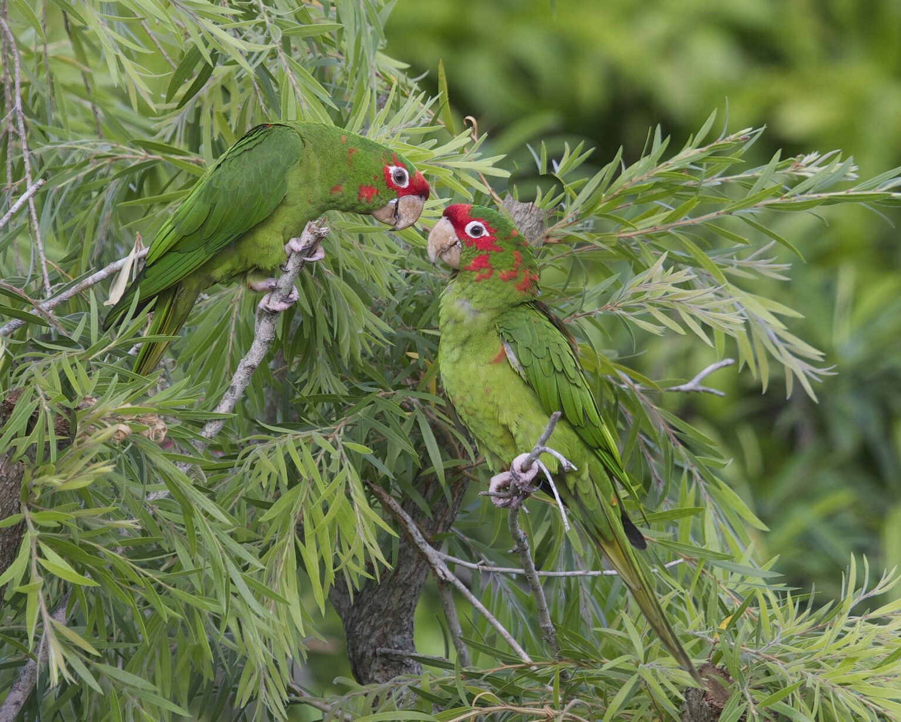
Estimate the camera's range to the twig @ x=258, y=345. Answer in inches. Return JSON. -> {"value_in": 33.7}
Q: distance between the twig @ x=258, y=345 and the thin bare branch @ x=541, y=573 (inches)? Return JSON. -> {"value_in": 8.7}
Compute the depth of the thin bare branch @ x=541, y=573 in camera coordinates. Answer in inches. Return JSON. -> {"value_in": 34.0}
